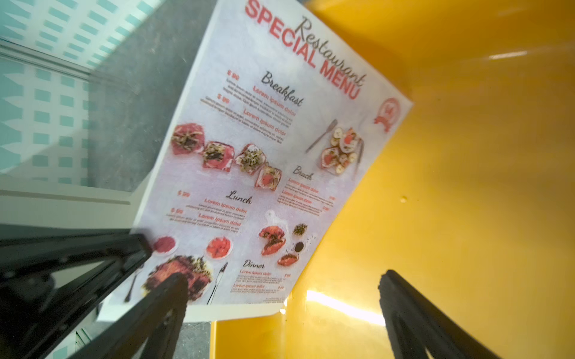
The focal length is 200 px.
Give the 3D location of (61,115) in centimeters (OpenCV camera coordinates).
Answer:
(-68.7, -17.0, 62.3)

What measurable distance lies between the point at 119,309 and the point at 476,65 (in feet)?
0.883

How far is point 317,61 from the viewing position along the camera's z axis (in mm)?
127

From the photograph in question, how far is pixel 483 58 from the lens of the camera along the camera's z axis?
0.423ft

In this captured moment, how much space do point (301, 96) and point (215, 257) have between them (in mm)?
123

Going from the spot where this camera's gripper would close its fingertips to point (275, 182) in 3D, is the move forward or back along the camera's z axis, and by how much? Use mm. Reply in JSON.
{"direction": "forward", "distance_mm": 56}

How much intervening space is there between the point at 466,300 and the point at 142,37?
607 millimetres

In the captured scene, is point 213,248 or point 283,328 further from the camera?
point 283,328

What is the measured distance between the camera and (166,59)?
361 mm

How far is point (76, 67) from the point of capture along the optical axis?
63.4 cm

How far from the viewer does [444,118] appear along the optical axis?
0.140 metres

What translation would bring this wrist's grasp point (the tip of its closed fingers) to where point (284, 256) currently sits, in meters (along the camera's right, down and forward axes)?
(0.001, 0.018, 0.083)

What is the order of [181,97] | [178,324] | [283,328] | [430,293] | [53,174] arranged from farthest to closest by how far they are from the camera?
[53,174] → [283,328] → [430,293] → [181,97] → [178,324]

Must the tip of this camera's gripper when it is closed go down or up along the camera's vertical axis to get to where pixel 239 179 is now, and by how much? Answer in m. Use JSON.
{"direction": "up", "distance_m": 0.047}

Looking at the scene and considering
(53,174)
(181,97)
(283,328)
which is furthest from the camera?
(53,174)

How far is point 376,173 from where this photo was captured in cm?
16.4

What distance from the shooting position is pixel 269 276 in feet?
0.589

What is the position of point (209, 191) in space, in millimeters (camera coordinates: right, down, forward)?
(-48, 10, 133)

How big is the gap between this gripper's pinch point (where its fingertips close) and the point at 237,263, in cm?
7.6

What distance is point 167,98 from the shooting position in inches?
14.06

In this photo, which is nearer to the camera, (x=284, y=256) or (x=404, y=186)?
(x=404, y=186)

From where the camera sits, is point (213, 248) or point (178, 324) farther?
point (213, 248)

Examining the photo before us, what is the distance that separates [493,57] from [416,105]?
45 mm

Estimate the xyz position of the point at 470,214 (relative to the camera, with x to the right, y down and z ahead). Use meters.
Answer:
(0.123, 0.025, 0.132)

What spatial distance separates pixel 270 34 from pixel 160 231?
128 mm

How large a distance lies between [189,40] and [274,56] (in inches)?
11.25

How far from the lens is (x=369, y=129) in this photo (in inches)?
6.11
